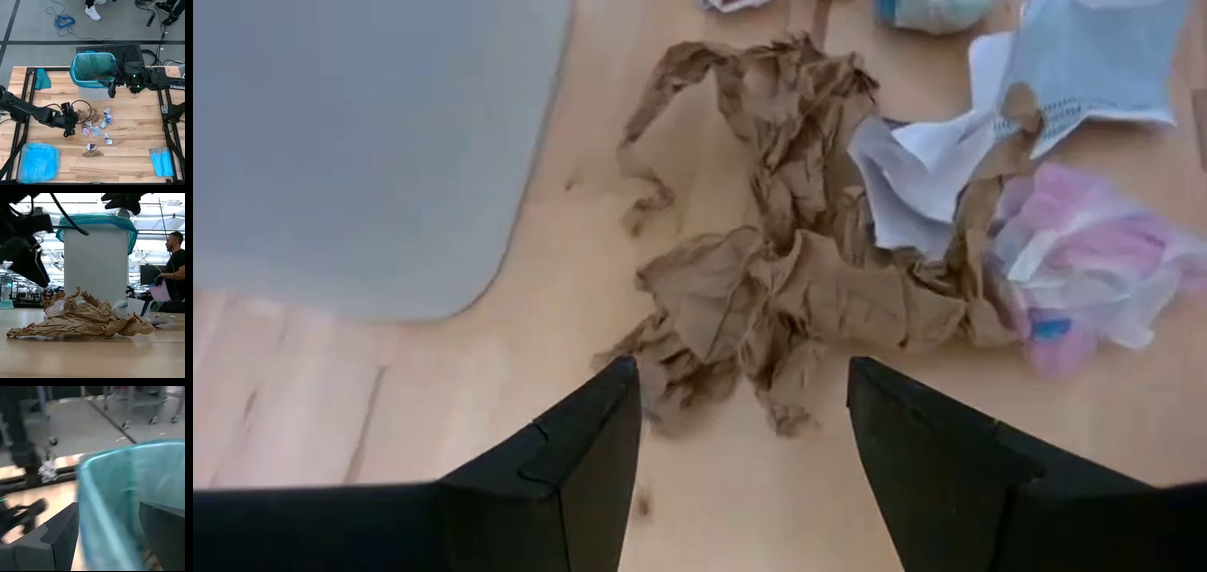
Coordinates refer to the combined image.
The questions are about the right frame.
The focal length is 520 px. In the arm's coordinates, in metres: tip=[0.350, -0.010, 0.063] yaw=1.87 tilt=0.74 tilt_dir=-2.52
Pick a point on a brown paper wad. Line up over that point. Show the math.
Brown paper wad: at (780, 286)
Spot straight below the gripper: (780, 405)
Offset right in the image ≈ 0.002 m
Offset up in the image ≈ 0.035 m
Image right, in the arm's axes = (cos(yaw), sin(yaw)) = (cos(1.87), sin(1.87)) = (-0.295, 0.956)
Image up, in the arm's axes = (-sin(yaw), cos(yaw)) = (-0.956, -0.295)
Move = offset right × image right + offset up × image up = 0.002 × (-0.295, 0.956) + 0.035 × (-0.956, -0.295) = (-0.034, -0.008) m
New position = tip + move = (0.350, -0.010) + (-0.034, -0.008) = (0.316, -0.018) m
Length of the move = √((-0.034)² + (-0.008)²) = 0.035 m
Lined up already (within 0.02 m)? 0.035 ≥ 0.02, so no
